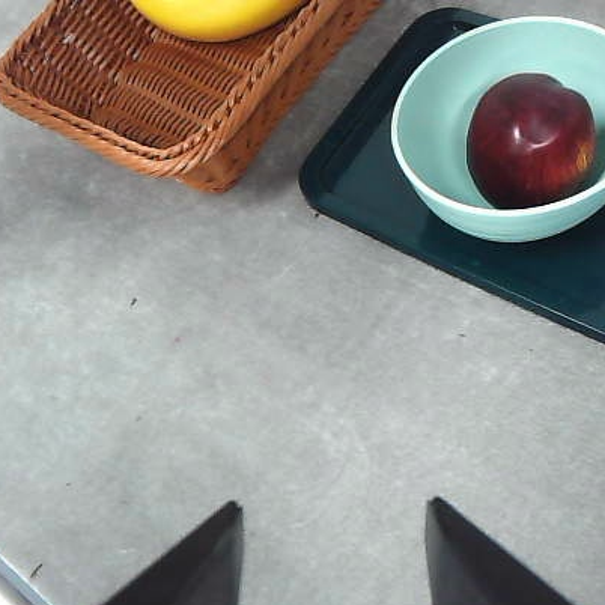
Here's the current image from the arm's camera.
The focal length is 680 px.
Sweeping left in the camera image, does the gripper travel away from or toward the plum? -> Away from.
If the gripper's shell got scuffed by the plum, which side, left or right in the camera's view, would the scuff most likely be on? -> Right.
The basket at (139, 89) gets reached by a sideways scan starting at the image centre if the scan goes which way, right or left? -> Left.
